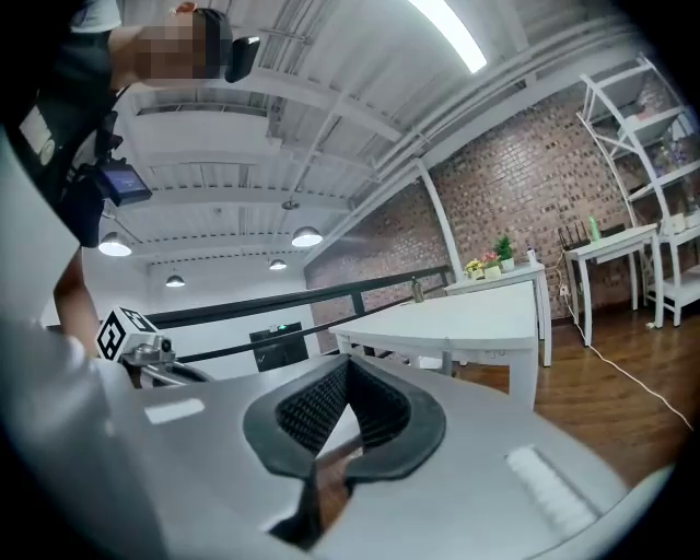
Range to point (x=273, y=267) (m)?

About 4.79 m

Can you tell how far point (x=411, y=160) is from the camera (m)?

About 2.04 m

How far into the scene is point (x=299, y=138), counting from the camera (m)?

About 1.74 m

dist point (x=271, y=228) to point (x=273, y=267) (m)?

About 1.29 m

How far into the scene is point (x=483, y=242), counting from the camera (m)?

About 1.63 m

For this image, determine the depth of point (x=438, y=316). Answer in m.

About 0.54 m

